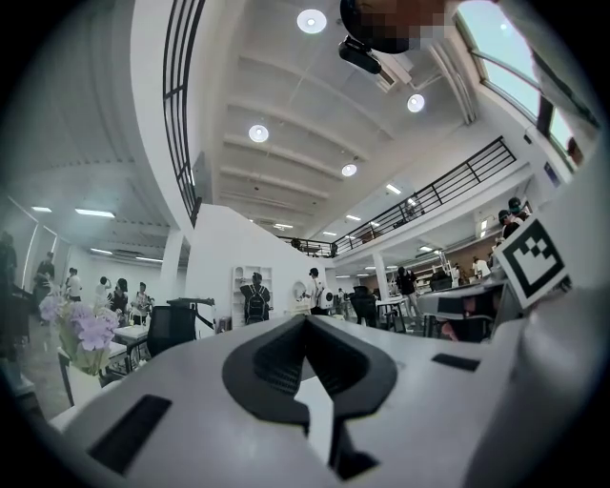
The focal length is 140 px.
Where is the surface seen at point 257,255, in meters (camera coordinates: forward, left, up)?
(4.165, 1.369, -0.353)

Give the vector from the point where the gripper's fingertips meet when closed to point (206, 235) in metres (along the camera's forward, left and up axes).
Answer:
(3.598, 2.827, 0.291)

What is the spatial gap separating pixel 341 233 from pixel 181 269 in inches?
419.33

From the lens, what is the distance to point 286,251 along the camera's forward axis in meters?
4.73

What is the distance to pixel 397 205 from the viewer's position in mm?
4819

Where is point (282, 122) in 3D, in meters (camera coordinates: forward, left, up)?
(4.365, 0.784, 4.504)

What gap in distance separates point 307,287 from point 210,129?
5647 millimetres

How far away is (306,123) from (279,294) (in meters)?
5.94

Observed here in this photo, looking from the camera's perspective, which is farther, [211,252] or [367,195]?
[367,195]

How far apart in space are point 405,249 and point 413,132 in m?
4.92

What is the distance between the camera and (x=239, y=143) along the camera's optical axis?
480.6cm

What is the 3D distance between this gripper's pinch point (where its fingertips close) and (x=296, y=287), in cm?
452.9

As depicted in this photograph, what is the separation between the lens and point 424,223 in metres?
3.88

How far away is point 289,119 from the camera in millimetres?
4110

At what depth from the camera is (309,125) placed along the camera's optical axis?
4.39 meters

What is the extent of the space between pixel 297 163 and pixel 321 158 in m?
1.14

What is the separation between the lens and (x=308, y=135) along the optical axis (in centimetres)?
501.0

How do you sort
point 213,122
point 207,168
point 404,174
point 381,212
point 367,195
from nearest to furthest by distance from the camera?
point 213,122 → point 207,168 → point 404,174 → point 367,195 → point 381,212

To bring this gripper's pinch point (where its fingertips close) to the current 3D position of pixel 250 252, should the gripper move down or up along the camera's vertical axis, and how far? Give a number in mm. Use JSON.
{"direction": "down", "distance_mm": 184}

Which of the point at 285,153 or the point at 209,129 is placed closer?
the point at 209,129

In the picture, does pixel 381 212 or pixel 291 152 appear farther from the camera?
pixel 381 212

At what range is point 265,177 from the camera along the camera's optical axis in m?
6.75

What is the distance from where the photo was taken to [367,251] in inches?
231.92

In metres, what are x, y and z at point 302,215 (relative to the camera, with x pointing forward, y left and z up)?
(10.307, 0.090, 2.050)

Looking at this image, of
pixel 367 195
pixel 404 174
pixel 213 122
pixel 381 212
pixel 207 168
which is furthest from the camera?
pixel 381 212

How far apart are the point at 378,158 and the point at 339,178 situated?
92.79 inches

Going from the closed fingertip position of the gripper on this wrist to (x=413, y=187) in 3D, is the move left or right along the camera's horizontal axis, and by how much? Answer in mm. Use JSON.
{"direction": "right", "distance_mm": 4436}
